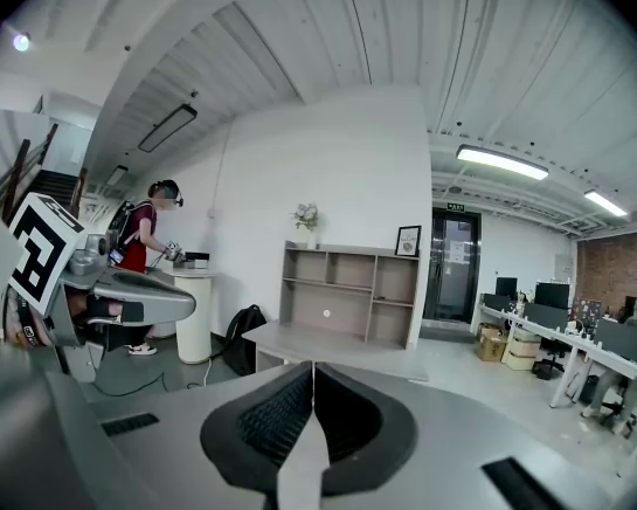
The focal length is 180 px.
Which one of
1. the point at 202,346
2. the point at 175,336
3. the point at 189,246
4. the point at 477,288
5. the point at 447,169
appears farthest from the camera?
the point at 477,288

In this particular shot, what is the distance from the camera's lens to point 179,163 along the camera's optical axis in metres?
2.089

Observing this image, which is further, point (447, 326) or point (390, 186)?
point (447, 326)

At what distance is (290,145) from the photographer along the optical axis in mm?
1483

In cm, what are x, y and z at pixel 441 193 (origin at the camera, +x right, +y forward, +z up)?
(243.2, 306.9, 126.4)

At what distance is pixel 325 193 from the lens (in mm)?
1336

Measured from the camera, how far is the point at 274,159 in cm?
152.1

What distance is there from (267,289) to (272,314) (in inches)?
8.31

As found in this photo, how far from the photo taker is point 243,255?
152.3cm

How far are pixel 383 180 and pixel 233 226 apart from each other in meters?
1.372

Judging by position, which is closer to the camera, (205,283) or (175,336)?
(205,283)

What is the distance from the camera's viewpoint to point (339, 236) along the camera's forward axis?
1271mm

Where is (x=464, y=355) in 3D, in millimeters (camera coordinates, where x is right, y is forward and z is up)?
(2497, 2200, -1623)

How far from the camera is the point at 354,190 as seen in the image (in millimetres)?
1269

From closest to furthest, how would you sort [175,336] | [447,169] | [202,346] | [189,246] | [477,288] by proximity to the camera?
[202,346] → [175,336] → [189,246] → [447,169] → [477,288]

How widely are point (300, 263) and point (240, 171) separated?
46.28 inches

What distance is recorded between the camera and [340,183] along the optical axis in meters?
1.306

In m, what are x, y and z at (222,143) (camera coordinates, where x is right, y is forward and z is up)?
(-1.130, 1.799, 1.364)

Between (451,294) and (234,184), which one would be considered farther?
(451,294)

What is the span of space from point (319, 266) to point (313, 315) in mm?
376

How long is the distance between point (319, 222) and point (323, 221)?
0.028 m

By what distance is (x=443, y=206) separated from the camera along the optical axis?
129.02 inches

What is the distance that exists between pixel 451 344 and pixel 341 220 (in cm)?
340.3
